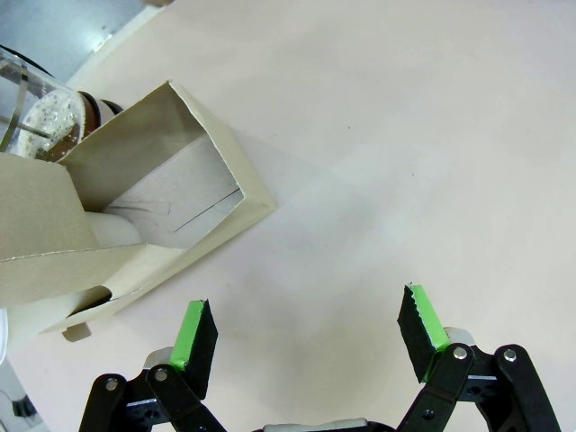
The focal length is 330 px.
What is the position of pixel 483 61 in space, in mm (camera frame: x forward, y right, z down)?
(221, 168, -136)

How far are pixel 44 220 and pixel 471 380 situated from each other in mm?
181

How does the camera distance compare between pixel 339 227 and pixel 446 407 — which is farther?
pixel 339 227

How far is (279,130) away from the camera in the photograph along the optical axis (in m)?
0.243

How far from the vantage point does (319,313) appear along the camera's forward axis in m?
0.231

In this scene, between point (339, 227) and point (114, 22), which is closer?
point (339, 227)

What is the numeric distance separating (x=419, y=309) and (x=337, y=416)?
6.47 inches

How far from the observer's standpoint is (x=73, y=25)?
4.500 feet

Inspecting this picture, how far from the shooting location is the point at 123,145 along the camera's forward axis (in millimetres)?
199

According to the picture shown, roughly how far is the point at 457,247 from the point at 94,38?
1870 millimetres

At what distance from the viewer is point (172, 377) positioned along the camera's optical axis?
0.086m

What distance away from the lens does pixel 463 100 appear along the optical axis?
0.733 ft

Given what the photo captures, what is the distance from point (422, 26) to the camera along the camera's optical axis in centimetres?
23.1

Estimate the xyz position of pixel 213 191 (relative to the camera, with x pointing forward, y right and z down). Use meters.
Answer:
(0.248, -0.057, -0.023)

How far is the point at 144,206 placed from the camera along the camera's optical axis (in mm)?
257

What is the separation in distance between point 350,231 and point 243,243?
0.261 feet

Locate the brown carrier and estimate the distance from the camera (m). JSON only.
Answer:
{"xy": [154, 207], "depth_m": 0.255}

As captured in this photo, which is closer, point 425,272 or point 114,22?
point 425,272
